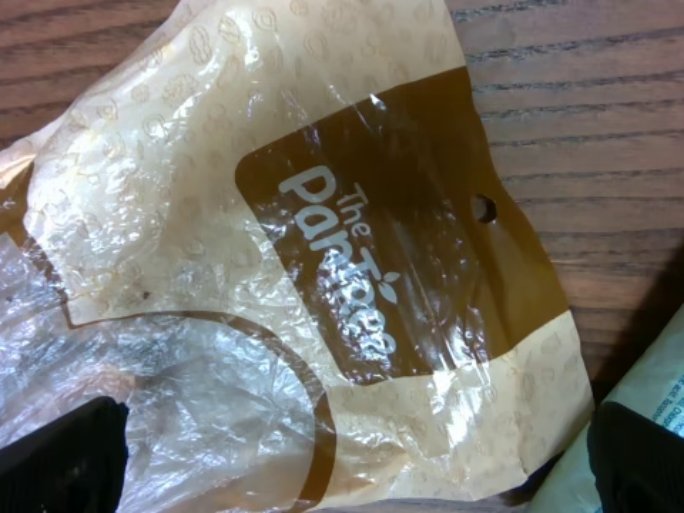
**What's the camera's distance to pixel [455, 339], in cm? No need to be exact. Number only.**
11

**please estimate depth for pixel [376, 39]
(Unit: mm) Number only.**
105

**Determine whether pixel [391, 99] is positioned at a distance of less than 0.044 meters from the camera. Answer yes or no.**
no

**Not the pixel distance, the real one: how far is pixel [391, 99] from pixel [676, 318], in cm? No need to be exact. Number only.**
9

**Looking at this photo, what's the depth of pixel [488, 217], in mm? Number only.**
112

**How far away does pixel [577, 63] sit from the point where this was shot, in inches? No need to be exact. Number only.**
4

